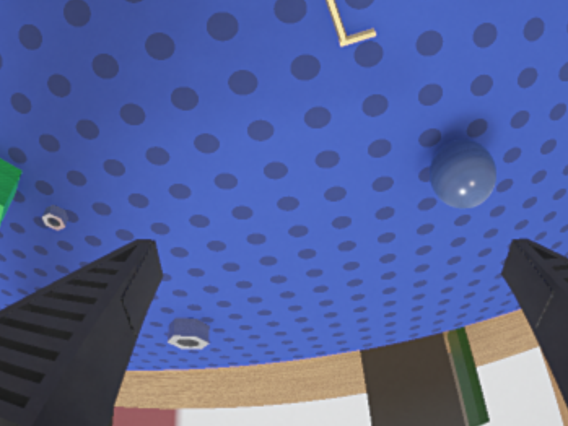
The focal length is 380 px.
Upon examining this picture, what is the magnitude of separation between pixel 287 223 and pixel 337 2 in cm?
15.1

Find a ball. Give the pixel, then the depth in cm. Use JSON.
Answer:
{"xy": [463, 173], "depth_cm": 18.1}

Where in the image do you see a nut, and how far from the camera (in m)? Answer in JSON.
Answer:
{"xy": [54, 221], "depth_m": 0.239}

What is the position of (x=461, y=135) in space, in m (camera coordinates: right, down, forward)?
(0.104, -0.044, 0.203)

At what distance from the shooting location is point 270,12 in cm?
14.5

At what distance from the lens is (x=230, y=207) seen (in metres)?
0.241

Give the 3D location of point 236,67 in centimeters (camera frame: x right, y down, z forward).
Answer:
(-2.2, -6.7, 16.5)

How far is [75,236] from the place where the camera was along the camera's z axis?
0.854ft

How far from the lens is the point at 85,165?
206 millimetres

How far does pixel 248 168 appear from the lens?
0.215 metres

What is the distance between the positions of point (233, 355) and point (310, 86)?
15.28 inches

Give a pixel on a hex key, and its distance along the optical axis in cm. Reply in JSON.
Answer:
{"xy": [334, 7], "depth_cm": 14.1}

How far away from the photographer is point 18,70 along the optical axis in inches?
6.02

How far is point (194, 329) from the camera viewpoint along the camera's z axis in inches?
14.33

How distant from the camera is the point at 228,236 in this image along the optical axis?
26.5 cm
